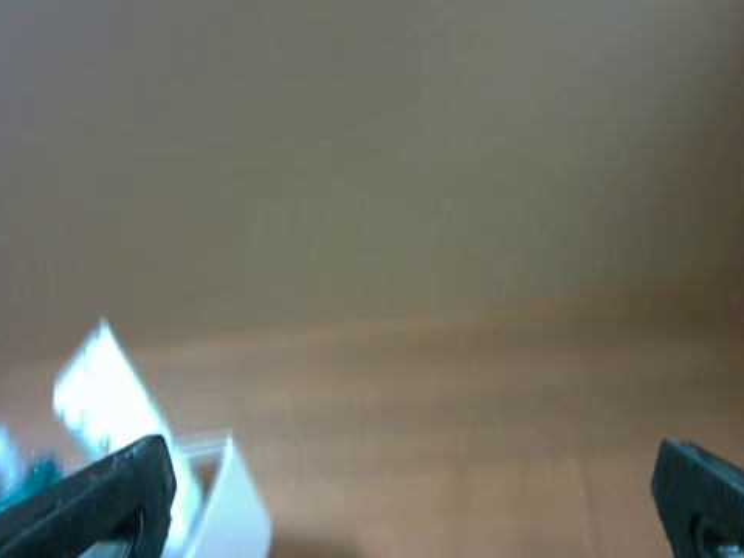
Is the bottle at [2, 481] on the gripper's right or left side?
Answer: left
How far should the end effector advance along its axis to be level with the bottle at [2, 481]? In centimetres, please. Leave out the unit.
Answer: 15.1
